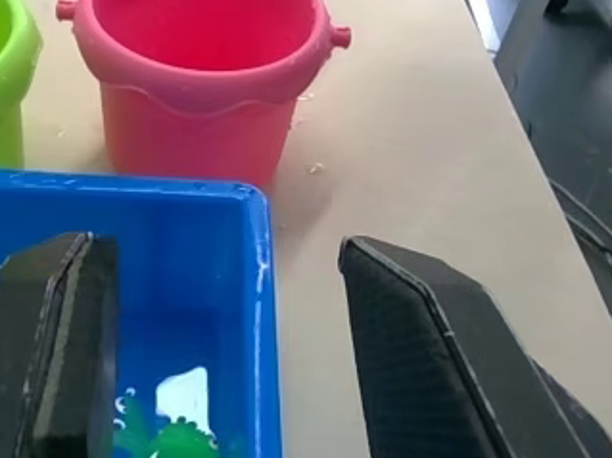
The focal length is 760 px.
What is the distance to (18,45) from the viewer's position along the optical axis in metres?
0.306

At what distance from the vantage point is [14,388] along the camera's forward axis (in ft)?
0.196

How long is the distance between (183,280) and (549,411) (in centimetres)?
24.8

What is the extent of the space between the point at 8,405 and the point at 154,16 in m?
0.342

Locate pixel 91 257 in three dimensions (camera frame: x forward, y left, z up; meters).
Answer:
(0.080, 0.024, -0.003)

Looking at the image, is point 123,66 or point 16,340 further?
point 123,66

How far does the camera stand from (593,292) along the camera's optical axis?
16.29 inches

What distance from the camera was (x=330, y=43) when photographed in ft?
1.143

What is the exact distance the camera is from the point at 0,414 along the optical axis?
58 millimetres

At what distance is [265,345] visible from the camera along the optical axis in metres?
0.241

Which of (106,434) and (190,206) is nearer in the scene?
(106,434)

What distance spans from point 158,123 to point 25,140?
9.5 centimetres

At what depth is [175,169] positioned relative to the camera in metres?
0.357

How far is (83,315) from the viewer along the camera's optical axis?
0.070 m

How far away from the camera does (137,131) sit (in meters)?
0.347

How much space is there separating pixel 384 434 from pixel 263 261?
0.580 feet

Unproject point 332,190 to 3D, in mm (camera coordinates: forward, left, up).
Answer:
(413, -12, 21)

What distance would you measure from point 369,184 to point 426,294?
34.8cm

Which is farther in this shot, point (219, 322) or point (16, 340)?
point (219, 322)

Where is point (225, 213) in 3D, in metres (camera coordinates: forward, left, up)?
(0.283, 0.031, 0.006)

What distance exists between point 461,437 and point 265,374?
17.3cm
